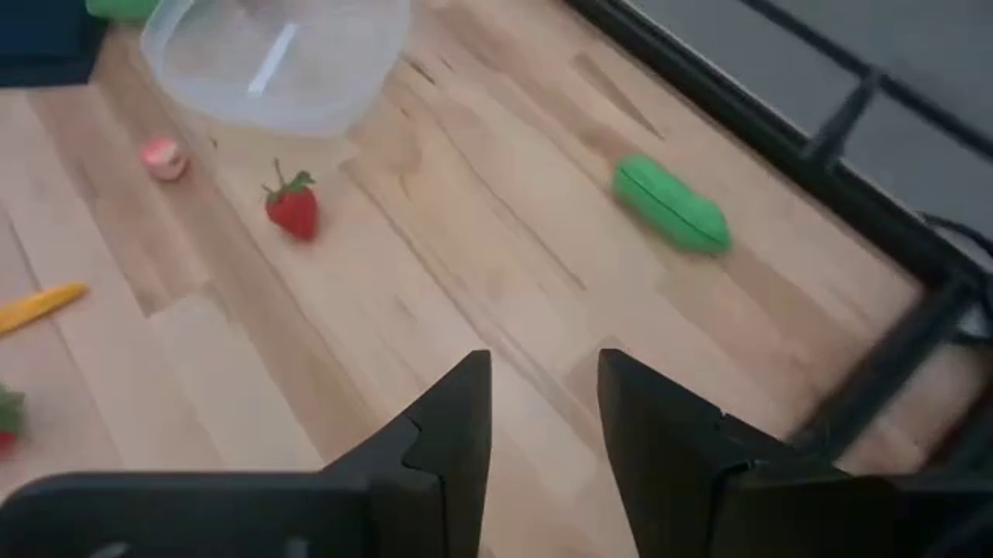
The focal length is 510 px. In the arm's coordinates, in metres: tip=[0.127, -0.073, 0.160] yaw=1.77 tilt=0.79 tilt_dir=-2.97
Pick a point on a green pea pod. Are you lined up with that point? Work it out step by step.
Green pea pod: at (680, 211)
Where the gripper would land if lowered vertically: (506, 456)
Error right in the picture ≈ 0.113 m
Error up in the picture ≈ 0.149 m
Picture right, in the arm's axes = (cos(yaw), sin(yaw)) = (cos(1.77), sin(1.77)) = (-0.198, 0.980)
Picture up, in the arm's axes = (-sin(yaw), cos(yaw)) = (-0.980, -0.198)
Move = error right × picture right + error up × picture up = 0.113 × (-0.198, 0.980) + 0.149 × (-0.980, -0.198) = (-0.168, 0.081) m
Target = tip + move = (0.127, -0.073) + (-0.168, 0.081) = (-0.041, 0.008) m
Distance to move = √((-0.168)² + 0.081²) = 0.187 m
Lined up (within 0.02 m)? 0.187 ≥ 0.02, so no
